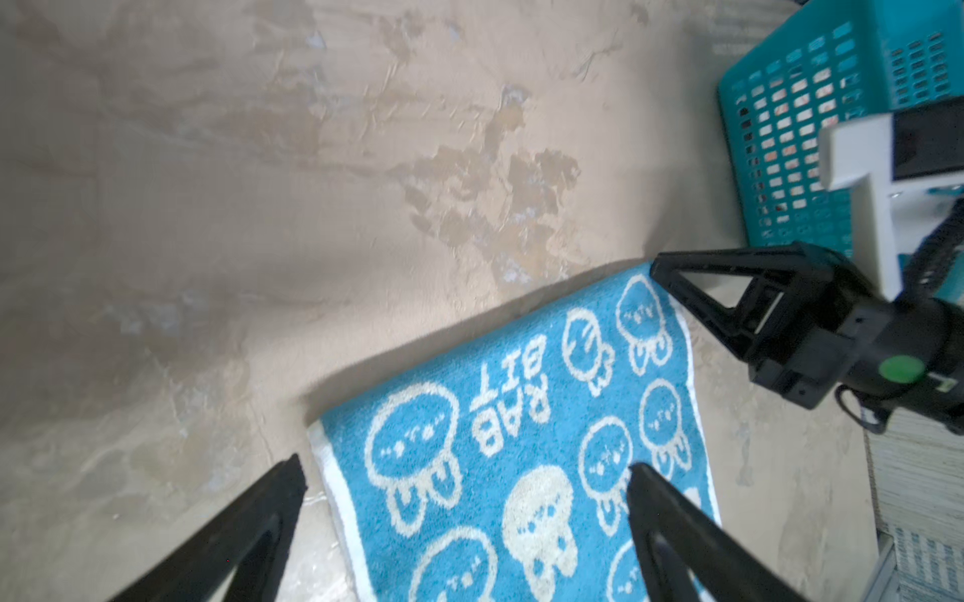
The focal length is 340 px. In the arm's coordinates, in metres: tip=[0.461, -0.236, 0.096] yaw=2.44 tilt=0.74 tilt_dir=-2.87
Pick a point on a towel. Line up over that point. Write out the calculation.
Towel: at (477, 458)
Going straight down, the gripper lands at: (391, 426)
Error right in the picture ≈ 0.047 m
Error up in the picture ≈ -0.022 m
Picture right, in the arm's axes = (cos(yaw), sin(yaw)) = (cos(2.44), sin(2.44)) = (-0.764, 0.645)
Picture up, in the arm's axes = (-sin(yaw), cos(yaw)) = (-0.645, -0.764)
Move = error right * picture right + error up * picture up = 0.047 * (-0.764, 0.645) + (-0.022) * (-0.645, -0.764) = (-0.022, 0.047) m
Target = tip + move = (0.461, -0.236) + (-0.022, 0.047) = (0.439, -0.189) m
Distance to move = sqrt((-0.022)^2 + 0.047^2) = 0.052 m
Lined up before the move (within 0.02 m)? 0.052 >= 0.02, so no
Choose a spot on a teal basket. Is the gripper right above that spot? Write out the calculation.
Teal basket: at (855, 57)
Going straight down, the gripper lands at: (391, 426)
Error right in the picture ≈ 0.287 m
Error up in the picture ≈ 0.212 m
Picture right, in the arm's axes = (cos(yaw), sin(yaw)) = (cos(2.44), sin(2.44)) = (-0.764, 0.645)
Picture up, in the arm's axes = (-sin(yaw), cos(yaw)) = (-0.645, -0.764)
Move = error right * picture right + error up * picture up = 0.287 * (-0.764, 0.645) + 0.212 * (-0.645, -0.764) = (-0.356, 0.023) m
Target = tip + move = (0.461, -0.236) + (-0.356, 0.023) = (0.105, -0.213) m
Distance to move = sqrt((-0.356)^2 + 0.023^2) = 0.357 m
Lined up (within 0.02 m)? 0.357 >= 0.02, so no
